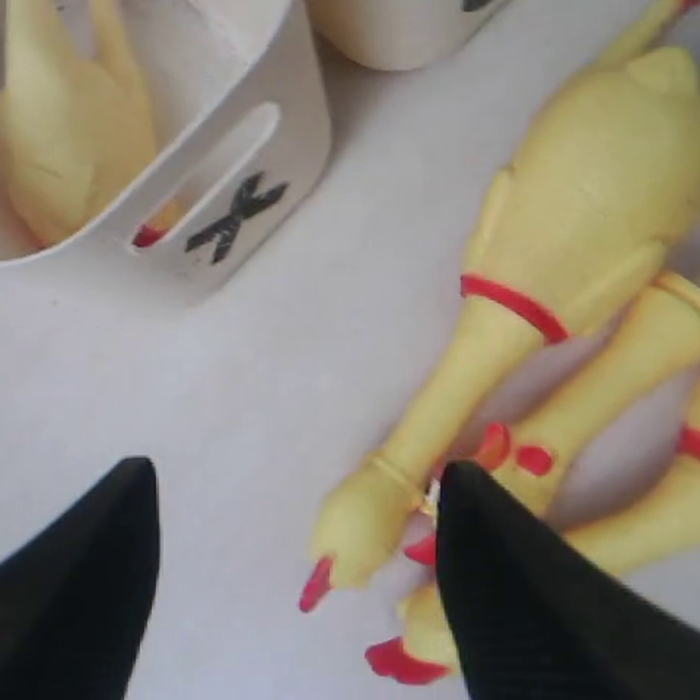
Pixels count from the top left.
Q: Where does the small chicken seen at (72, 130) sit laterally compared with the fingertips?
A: 10.5 cm left
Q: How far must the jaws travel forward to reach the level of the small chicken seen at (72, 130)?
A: Around 24.4 cm
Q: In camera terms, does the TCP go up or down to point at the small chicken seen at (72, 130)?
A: Up
